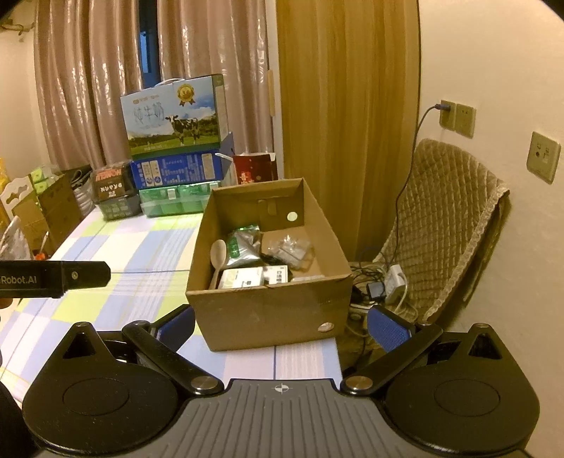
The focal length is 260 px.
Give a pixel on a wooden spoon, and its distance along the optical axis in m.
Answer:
(217, 257), 0.475 m

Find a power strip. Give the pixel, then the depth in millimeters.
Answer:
(391,285), 753 millimeters

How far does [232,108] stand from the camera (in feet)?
4.785

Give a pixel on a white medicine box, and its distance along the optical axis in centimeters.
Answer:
[243,278], 42.8 centimeters

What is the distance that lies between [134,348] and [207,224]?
1.402 feet

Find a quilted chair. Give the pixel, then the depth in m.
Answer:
(444, 226), 0.638 m

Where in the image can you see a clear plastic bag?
(290, 248)

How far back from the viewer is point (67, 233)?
47.52 inches

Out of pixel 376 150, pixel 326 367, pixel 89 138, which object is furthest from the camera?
pixel 89 138

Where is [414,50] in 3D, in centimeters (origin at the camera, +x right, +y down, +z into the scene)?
(45.8, -66.3, 63.3)

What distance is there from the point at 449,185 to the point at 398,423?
0.751m

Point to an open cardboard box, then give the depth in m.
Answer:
(268, 310), 0.331 m

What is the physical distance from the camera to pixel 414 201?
80.3 centimetres

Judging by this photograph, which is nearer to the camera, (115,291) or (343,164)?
(115,291)

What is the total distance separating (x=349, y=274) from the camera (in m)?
0.315

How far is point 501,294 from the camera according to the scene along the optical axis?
0.486m

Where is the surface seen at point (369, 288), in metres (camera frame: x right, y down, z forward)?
(0.296, 0.148, 0.837)

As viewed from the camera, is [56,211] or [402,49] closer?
[402,49]

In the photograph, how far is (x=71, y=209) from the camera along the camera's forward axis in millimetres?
1257

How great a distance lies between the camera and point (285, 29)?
605 mm

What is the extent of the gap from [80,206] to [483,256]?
207.0 centimetres

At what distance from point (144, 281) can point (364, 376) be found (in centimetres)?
55.8

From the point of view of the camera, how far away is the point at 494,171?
477mm
